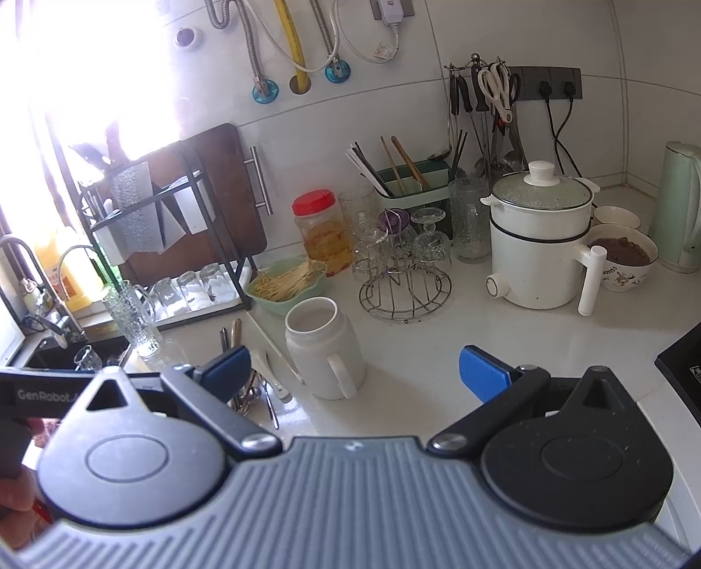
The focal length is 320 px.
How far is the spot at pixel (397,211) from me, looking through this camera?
58.2cm
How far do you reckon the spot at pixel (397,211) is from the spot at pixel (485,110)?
28.6cm
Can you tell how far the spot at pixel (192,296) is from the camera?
71.0cm
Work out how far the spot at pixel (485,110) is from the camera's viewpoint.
56.1cm
